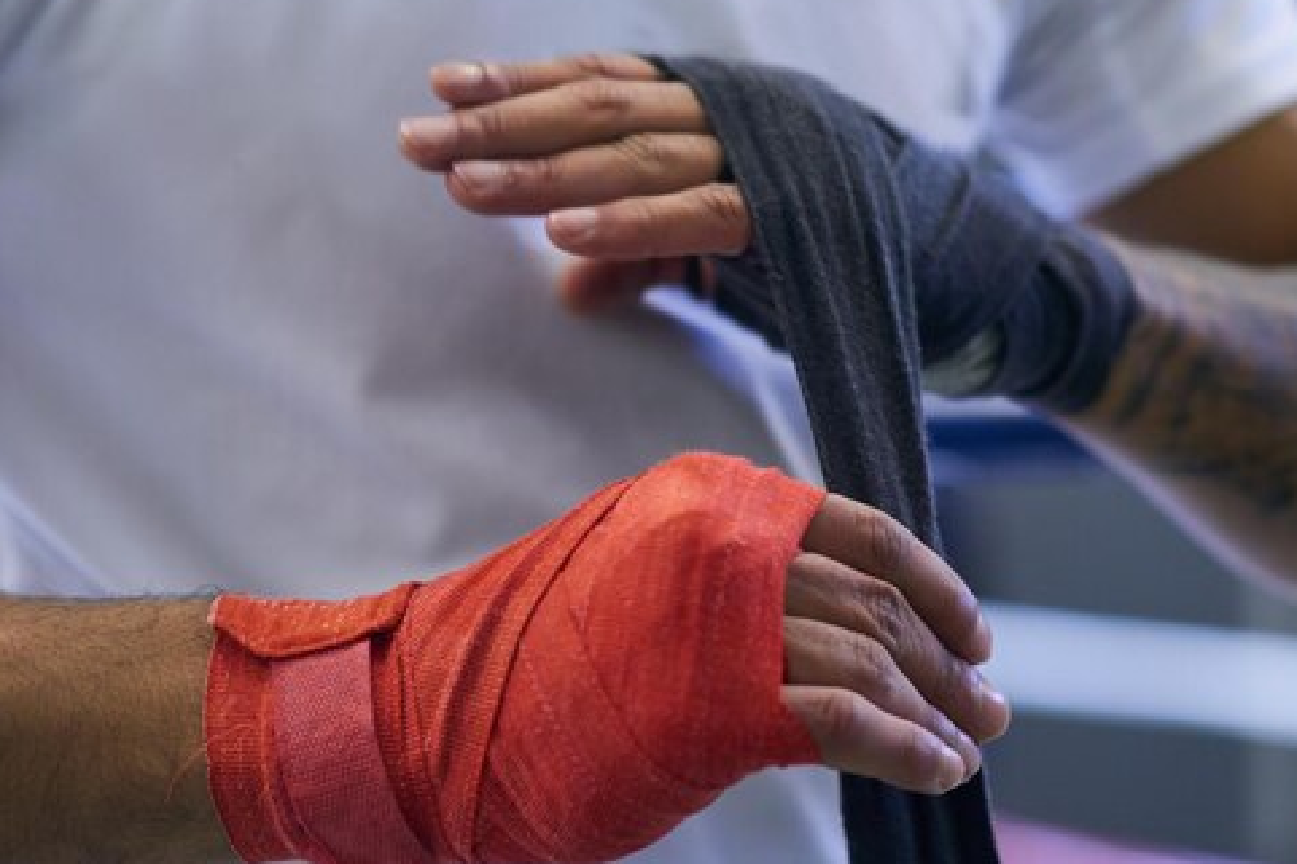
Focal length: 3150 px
Q1. How wide is the red hand wrap, so I know how far to open the claw?
A) 0.089 m
B) 0.511 m
C) 0.159 m
D) 0.285 m
A1. A) 0.089 m

Q2. Tell me the actual length of the red hand wrap.
A) 0.041 m
B) 0.170 m
C) 0.083 m
A2. B) 0.170 m

Q3. What's the depth to the red hand wrap?
A) 0.548 m
B) 0.892 m
A3. B) 0.892 m

